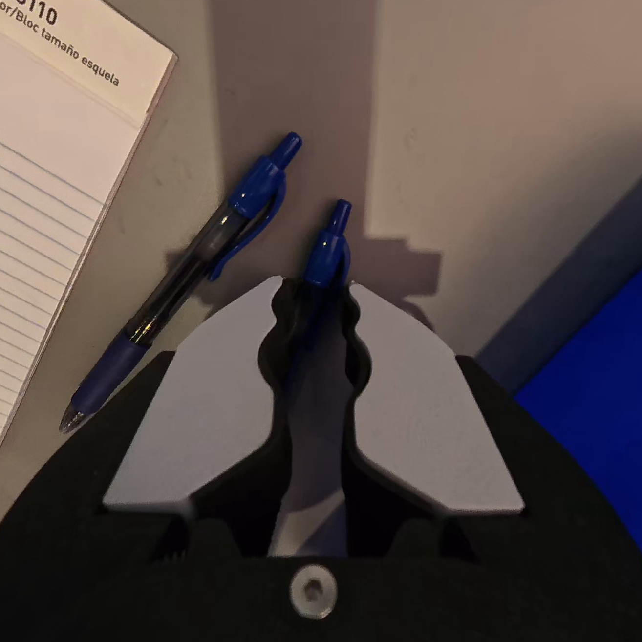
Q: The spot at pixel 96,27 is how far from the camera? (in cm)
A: 11 centimeters
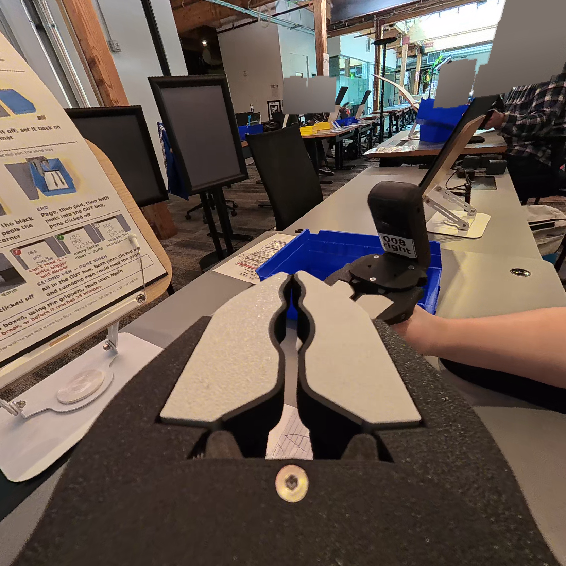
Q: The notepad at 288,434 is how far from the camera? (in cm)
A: 33 centimeters
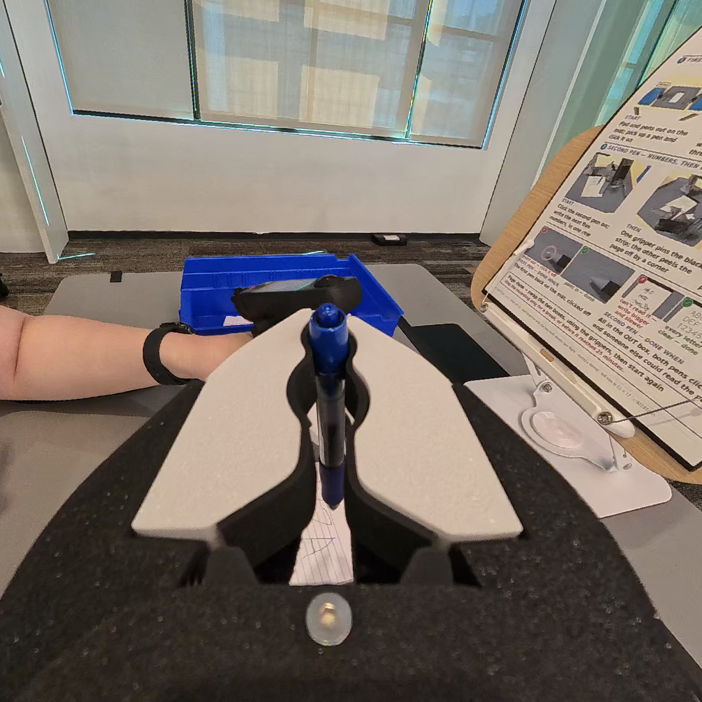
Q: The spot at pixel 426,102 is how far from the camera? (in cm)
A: 296 centimeters
